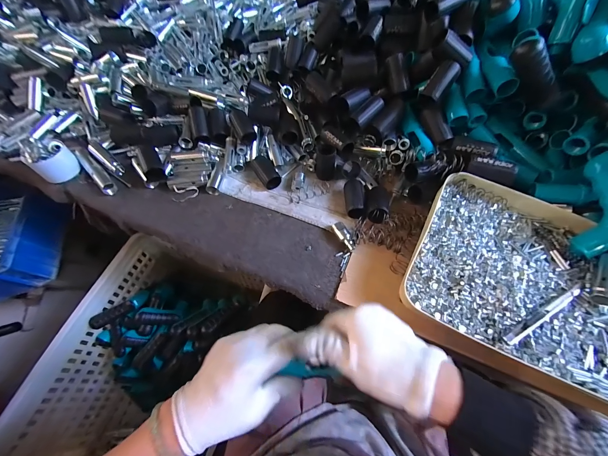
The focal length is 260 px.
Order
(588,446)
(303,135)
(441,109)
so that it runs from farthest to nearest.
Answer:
(303,135) → (441,109) → (588,446)

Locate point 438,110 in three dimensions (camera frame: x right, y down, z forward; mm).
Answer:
(225, -196, 440)

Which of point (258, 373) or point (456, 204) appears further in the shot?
point (456, 204)

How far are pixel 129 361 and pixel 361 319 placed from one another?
0.72m

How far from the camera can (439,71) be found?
41.5cm

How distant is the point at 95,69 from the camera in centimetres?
56.8

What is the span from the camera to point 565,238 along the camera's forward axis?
382mm

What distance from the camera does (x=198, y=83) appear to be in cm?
57.8

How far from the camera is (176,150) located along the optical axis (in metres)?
0.52

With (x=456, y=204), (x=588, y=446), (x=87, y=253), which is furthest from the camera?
(x=87, y=253)

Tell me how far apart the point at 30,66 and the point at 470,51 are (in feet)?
2.95

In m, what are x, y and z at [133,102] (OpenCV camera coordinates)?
(-0.357, -0.263, 0.552)

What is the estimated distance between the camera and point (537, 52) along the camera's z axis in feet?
1.14

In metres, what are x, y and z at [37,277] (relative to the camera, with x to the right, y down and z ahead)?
(-0.727, 0.135, 0.719)

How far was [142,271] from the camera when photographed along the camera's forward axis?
31.78 inches

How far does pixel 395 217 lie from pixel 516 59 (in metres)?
0.27

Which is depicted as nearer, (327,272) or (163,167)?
(327,272)

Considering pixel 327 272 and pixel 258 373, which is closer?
pixel 258 373

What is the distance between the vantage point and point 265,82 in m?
0.62

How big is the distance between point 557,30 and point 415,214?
0.33 meters

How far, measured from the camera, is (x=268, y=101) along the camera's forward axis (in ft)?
1.76

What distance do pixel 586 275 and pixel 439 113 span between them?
1.007 ft

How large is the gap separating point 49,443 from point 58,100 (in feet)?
2.73
